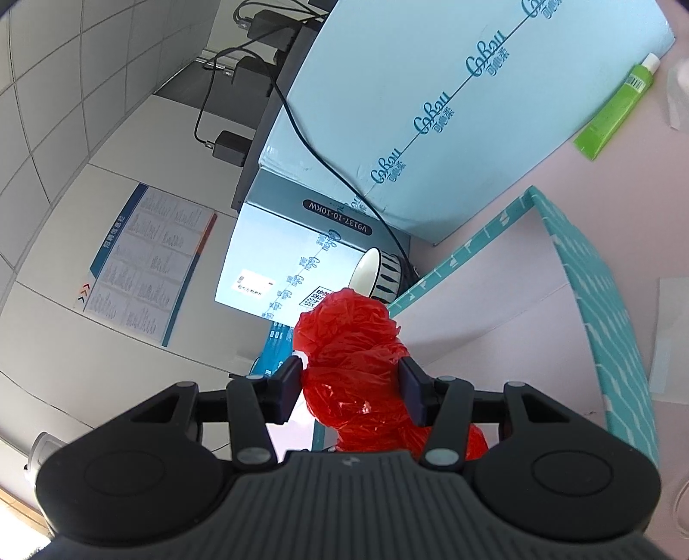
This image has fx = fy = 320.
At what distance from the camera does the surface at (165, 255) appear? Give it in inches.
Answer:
Approx. 78.5 inches.
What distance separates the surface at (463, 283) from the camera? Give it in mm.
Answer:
Approx. 241 millimeters.
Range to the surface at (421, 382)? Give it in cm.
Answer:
Approx. 10.1 centimeters.
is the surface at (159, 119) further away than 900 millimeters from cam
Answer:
Yes.
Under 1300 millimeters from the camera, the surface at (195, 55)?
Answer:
No.
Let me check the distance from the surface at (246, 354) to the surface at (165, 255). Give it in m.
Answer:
Approx. 0.914 meters.
